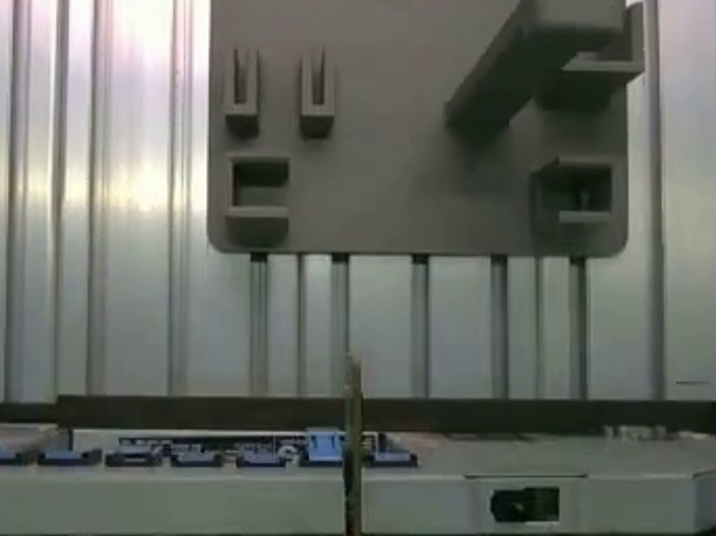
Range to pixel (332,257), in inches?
16.2 inches
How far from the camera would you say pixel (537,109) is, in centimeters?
42.3 centimeters
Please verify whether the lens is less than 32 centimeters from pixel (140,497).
yes
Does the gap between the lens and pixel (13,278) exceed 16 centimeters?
yes
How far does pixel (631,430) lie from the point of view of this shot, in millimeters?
386 millimeters
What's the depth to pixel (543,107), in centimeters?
42.2 centimeters
